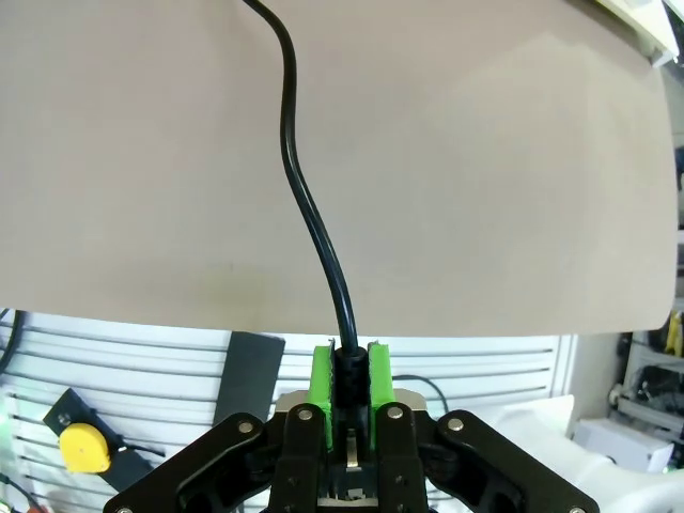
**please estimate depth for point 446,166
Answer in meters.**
0.307 m

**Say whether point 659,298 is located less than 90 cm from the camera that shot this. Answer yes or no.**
Yes

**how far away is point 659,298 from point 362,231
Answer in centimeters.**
45.2 cm

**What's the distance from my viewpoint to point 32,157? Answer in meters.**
0.218 m

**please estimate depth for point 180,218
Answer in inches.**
10.0 in

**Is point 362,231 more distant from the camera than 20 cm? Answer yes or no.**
Yes

